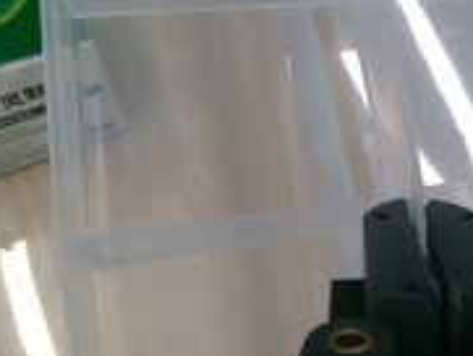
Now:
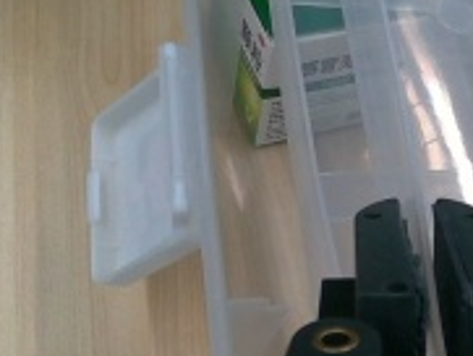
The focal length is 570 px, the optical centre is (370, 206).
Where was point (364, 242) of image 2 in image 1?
on the gripper
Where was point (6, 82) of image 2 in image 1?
out of view
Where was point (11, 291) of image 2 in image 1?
out of view
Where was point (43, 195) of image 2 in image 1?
out of view
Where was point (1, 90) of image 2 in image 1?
out of view
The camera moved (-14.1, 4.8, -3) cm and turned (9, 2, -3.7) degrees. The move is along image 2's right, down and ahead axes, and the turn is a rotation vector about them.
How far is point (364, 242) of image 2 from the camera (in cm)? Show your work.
Same point in image 1: it moves with the camera, so can't triangulate
Depth ≈ 9.4 cm
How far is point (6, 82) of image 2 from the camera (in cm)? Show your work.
Same point in image 1: out of view, so can't triangulate
Depth ≈ 26.9 cm
